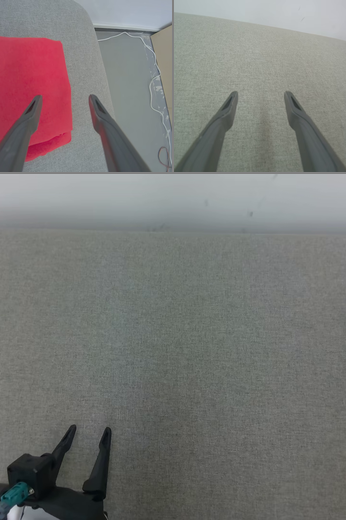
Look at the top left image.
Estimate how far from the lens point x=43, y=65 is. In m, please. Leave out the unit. 0.16
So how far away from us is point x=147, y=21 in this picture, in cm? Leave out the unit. 86
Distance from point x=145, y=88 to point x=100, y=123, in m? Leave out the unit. 1.04
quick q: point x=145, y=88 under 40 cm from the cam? no
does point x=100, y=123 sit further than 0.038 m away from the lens yes
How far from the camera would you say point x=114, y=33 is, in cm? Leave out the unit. 92
